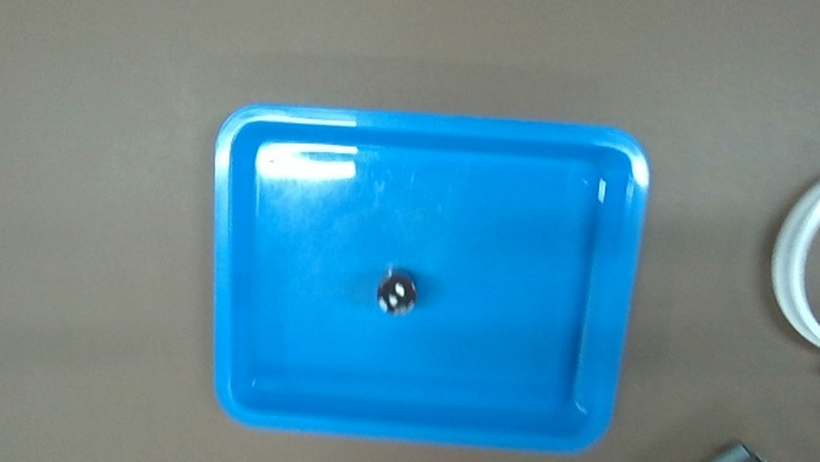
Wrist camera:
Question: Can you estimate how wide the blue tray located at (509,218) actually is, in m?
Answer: About 0.338m

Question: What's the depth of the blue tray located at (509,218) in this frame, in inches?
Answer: About 18.2in

